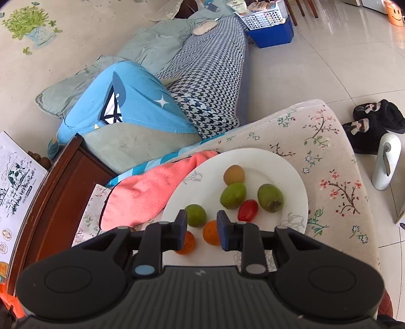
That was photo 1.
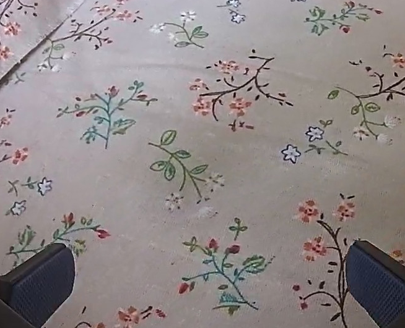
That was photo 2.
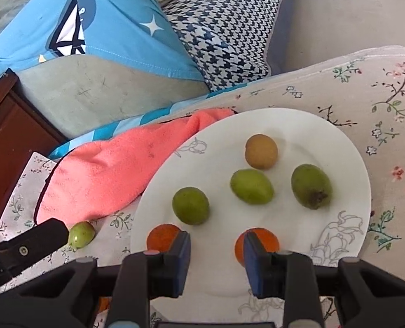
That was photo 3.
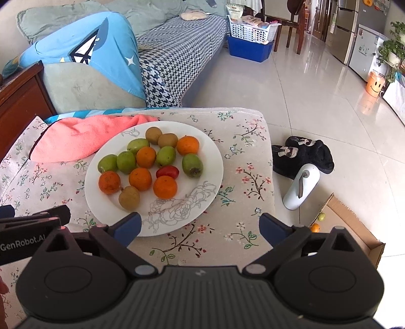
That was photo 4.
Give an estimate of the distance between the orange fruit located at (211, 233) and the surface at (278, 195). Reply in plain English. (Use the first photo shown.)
The orange fruit located at (211, 233) and the surface at (278, 195) are 8.5cm apart.
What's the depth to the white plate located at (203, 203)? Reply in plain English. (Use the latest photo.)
The range from the camera to the white plate located at (203, 203) is 22.4cm.
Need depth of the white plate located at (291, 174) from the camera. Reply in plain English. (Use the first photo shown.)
Relative to the camera, the white plate located at (291, 174) sits at a depth of 20.4cm.
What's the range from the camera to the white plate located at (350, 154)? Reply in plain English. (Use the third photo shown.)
Seen from the camera, the white plate located at (350, 154) lies at a depth of 21.2cm.
